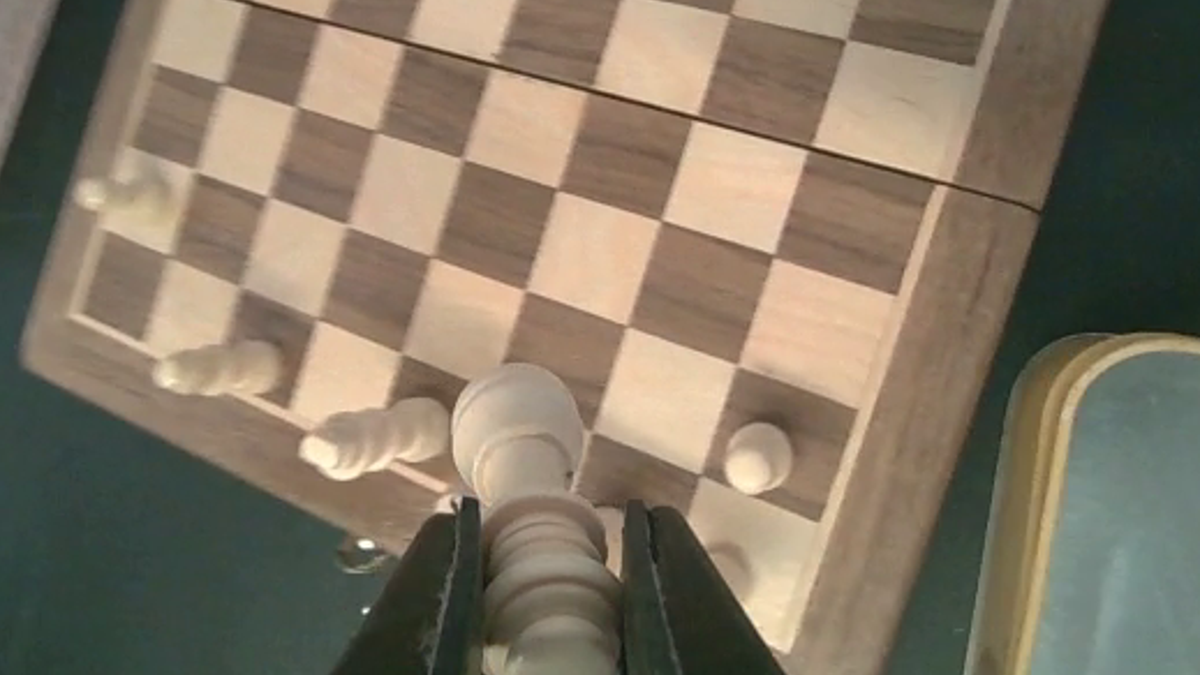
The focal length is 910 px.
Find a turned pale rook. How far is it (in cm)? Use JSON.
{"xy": [354, 442], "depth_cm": 21.5}
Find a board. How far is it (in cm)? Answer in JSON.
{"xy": [627, 130], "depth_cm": 24.6}
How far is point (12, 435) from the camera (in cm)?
34.7
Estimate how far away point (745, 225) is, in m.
0.23
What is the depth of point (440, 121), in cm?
26.6
